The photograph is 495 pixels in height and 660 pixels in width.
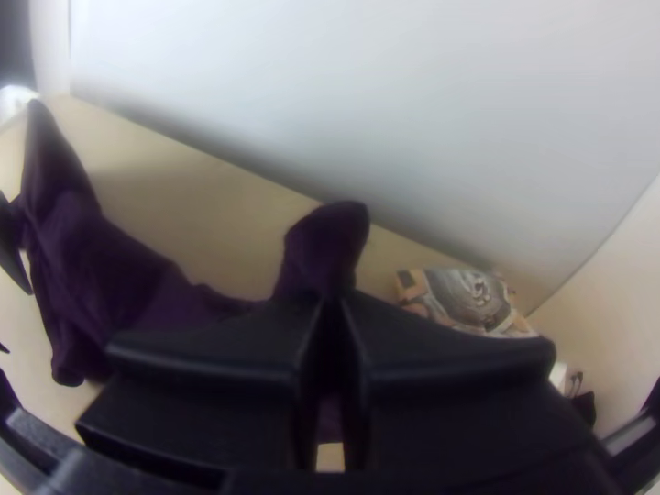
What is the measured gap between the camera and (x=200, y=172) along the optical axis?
50.2 cm

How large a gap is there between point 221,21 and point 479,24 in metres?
0.528

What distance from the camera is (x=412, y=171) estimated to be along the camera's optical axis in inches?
25.18

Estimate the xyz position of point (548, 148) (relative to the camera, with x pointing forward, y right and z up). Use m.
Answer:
(0.494, 0.437, 0.183)

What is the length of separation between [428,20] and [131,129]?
0.618 meters

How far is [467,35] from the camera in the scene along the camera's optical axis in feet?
1.340

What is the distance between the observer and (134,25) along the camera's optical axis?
57.7 cm

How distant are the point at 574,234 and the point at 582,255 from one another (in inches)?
3.65

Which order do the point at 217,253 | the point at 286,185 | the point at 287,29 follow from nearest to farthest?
the point at 217,253 → the point at 287,29 → the point at 286,185

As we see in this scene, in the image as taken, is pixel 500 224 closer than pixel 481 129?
No

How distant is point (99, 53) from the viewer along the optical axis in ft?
2.216

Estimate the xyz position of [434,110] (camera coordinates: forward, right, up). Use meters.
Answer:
(0.530, 0.199, 0.255)

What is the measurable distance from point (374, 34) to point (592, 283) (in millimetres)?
796

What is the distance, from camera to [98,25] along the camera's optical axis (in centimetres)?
59.9

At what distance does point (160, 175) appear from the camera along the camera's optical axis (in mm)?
476

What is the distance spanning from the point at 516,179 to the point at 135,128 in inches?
31.97

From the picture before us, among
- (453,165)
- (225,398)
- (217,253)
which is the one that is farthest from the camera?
(453,165)

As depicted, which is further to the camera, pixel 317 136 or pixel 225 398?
pixel 317 136

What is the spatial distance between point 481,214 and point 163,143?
2.276ft

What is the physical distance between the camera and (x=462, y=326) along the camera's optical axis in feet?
1.201

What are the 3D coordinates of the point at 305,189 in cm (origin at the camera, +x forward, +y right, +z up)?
(77.2, -6.1, 14.4)

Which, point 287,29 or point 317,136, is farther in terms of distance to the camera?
point 317,136

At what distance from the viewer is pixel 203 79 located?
25.18 inches
